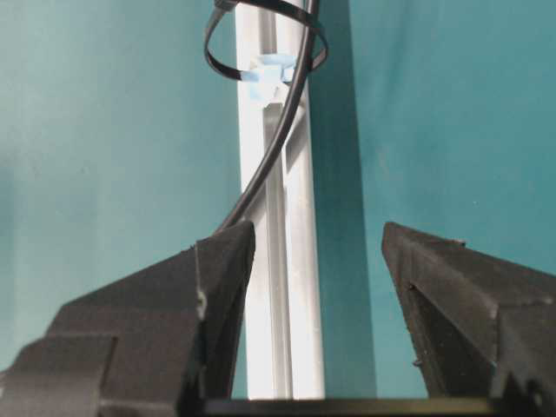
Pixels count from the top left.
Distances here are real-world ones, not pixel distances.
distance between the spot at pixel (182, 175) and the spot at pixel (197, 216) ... 2.1 cm
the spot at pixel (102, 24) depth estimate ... 27.8 cm
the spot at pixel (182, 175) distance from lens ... 26.1 cm
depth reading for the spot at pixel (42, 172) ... 26.7 cm
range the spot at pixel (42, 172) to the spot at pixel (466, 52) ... 20.5 cm
